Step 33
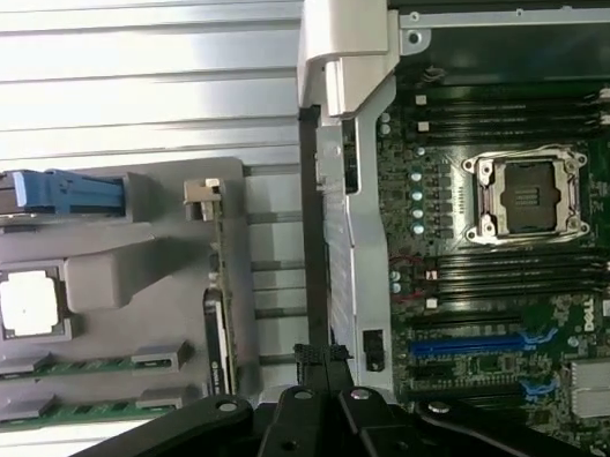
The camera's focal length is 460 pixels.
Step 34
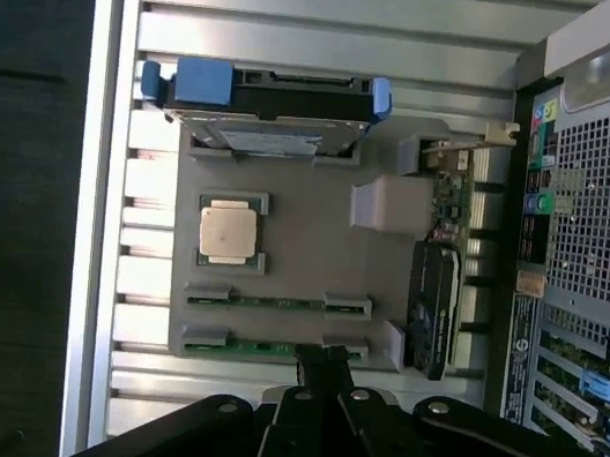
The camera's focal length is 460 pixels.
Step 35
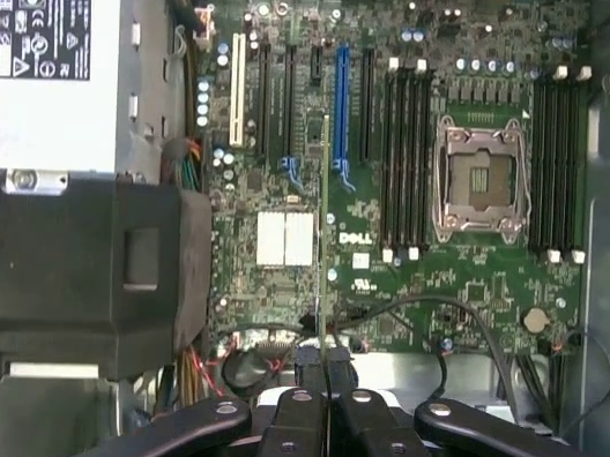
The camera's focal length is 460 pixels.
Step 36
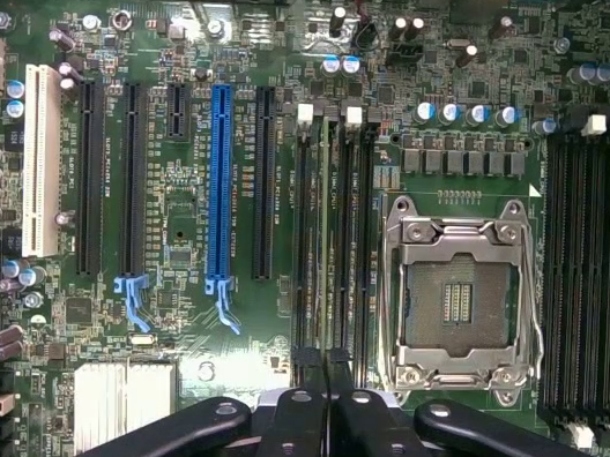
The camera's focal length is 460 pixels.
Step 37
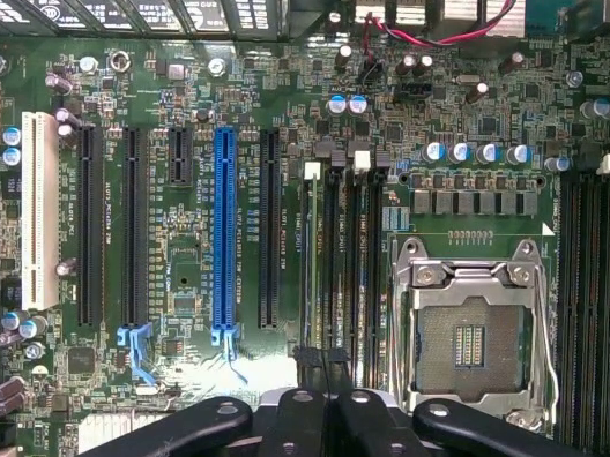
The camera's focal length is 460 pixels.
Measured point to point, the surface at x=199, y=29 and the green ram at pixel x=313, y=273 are 12.2cm apart.
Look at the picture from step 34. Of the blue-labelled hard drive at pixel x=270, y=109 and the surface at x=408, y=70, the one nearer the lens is the blue-labelled hard drive at pixel x=270, y=109.
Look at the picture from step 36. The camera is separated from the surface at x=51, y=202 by 20.8cm.
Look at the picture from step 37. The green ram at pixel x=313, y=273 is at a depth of 21.5cm.
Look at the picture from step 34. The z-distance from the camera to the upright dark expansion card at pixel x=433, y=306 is 30.6cm.
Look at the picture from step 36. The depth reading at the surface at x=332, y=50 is 22.0cm.
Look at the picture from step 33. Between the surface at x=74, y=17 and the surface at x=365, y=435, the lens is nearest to the surface at x=365, y=435.
